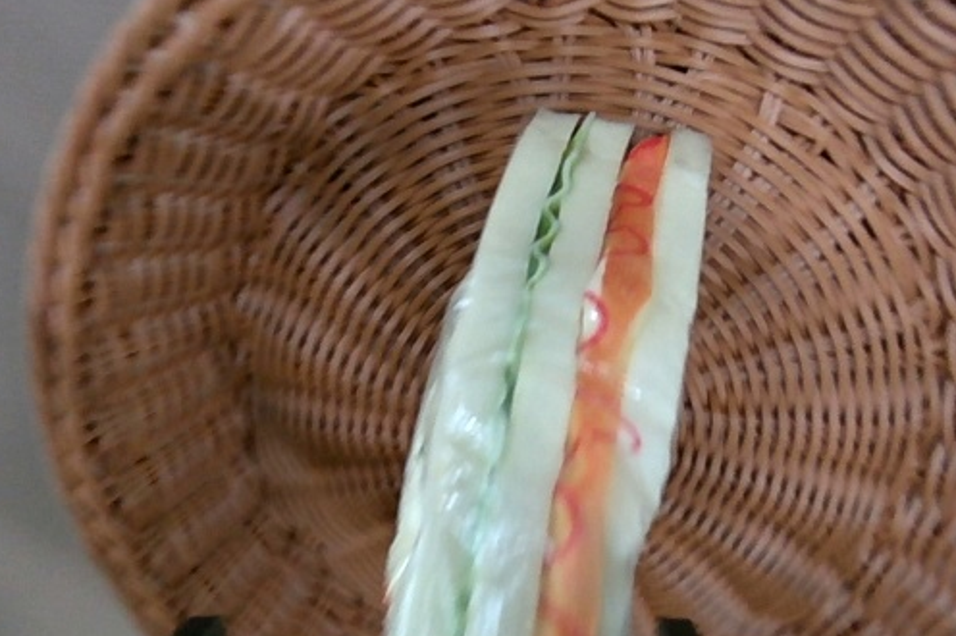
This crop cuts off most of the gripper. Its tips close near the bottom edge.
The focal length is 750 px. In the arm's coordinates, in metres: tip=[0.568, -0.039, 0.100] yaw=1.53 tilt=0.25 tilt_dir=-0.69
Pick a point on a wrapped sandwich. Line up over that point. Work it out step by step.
Wrapped sandwich: at (527, 401)
Going straight down, the gripper lands at: (447, 631)
Gap right in the image: about 0.017 m
Gap up in the image: about 0.052 m
Image right, in the arm's axes = (cos(yaw), sin(yaw)) = (cos(1.53), sin(1.53)) = (0.041, 0.999)
Image up, in the arm's axes = (-sin(yaw), cos(yaw)) = (-0.999, 0.041)
Move = gap right * image right + gap up * image up = 0.017 * (0.041, 0.999) + 0.052 * (-0.999, 0.041) = (-0.051, 0.019) m
Target = tip + move = (0.568, -0.039) + (-0.051, 0.019) = (0.517, -0.020) m
Length of the move = sqrt((-0.051)^2 + 0.019^2) = 0.054 m
Already lined up (within 0.02 m)? 0.054 >= 0.02, so no
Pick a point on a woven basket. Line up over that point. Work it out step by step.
Woven basket: at (866, 288)
Going straight down, the gripper lands at: (447, 631)
Gap right in the image: about 0.104 m
Gap up in the image: about 0.059 m
Image right, in the arm's axes = (cos(yaw), sin(yaw)) = (cos(1.53), sin(1.53)) = (0.041, 0.999)
Image up, in the arm's axes = (-sin(yaw), cos(yaw)) = (-0.999, 0.041)
Move = gap right * image right + gap up * image up = 0.104 * (0.041, 0.999) + 0.059 * (-0.999, 0.041) = (-0.055, 0.106) m
Target = tip + move = (0.568, -0.039) + (-0.055, 0.106) = (0.513, 0.067) m
Length of the move = sqrt((-0.055)^2 + 0.106^2) = 0.119 m
Already lined up (within 0.02 m)? 0.119 >= 0.02, so no
